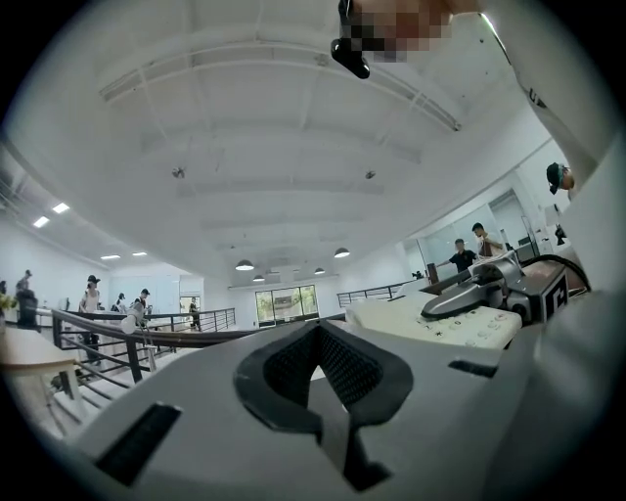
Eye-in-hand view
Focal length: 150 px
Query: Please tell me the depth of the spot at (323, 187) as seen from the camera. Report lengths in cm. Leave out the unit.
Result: 362.1
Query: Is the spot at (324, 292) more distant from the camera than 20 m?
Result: no
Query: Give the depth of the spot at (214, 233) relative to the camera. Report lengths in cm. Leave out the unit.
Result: 434.9
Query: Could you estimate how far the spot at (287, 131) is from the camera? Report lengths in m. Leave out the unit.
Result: 2.114
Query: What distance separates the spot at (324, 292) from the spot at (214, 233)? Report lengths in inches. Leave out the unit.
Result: 216.0
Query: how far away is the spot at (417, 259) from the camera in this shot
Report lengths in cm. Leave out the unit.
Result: 484.0
